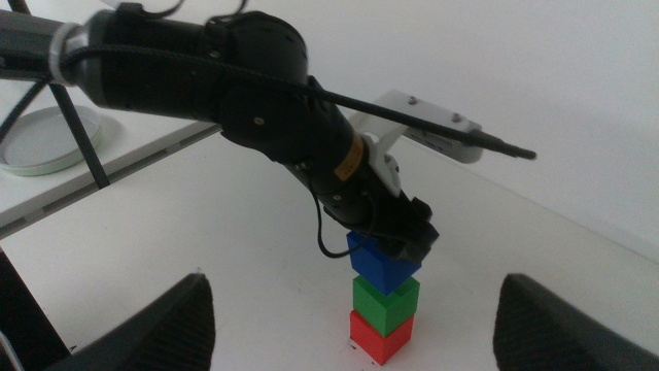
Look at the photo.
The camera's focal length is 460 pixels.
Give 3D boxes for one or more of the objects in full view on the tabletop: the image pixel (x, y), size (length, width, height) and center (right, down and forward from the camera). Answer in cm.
- red cube: [380, 348], [6.7, 3.2, 6.0], [5.7, 17.5, 51.8] cm

